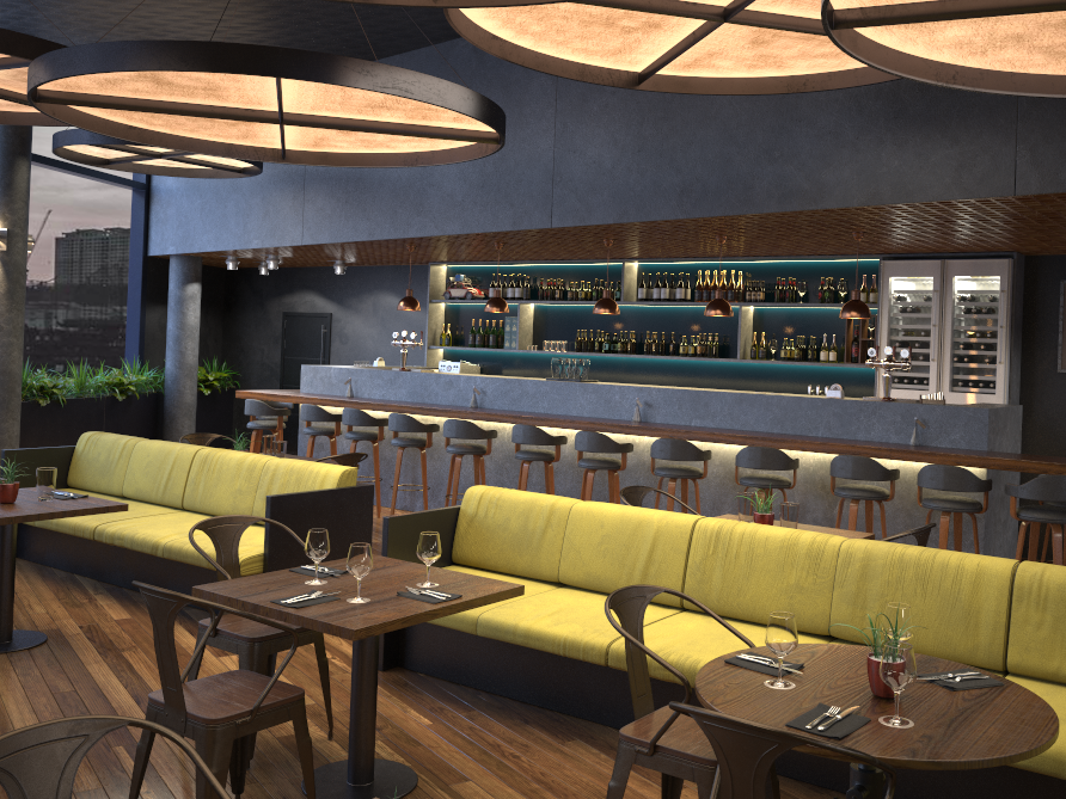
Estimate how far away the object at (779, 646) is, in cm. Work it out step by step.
Edges: (782, 611), (781, 689)
Physical span ≈ 23.0 cm
Apparent span = √((782 − 781)² + (689 − 611)²) = 78 px
Focal length ≈ 1060 px
Depth = focal length × physical span / apparent span = 1060 × 23.0 / 78 = 312.6 cm
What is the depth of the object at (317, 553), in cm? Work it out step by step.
Edges: (317, 528), (317, 586)
Physical span ≈ 22.9 cm
Apparent span = 586 − 528 = 58 px
Depth = focal length × physical span / apparent span = 1060 × 22.9 / 58 = 418.5 cm
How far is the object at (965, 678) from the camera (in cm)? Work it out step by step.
Edges: (917, 678), (1003, 683)
Physical span ≈ 25.9 cm
Apparent span = √((1003 − 917)² + (683 − 678)²) = 86 px
Depth = focal length × physical span / apparent span = 1060 × 25.9 / 86 = 319.2 cm
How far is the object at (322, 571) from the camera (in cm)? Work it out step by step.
Edges: (289, 569), (346, 575)
Physical span ≈ 23.3 cm
Apparent span = √((346 − 289)² + (575 − 569)²) = 57 px
Depth = focal length × physical span / apparent span = 1060 × 23.3 / 57 = 433.3 cm
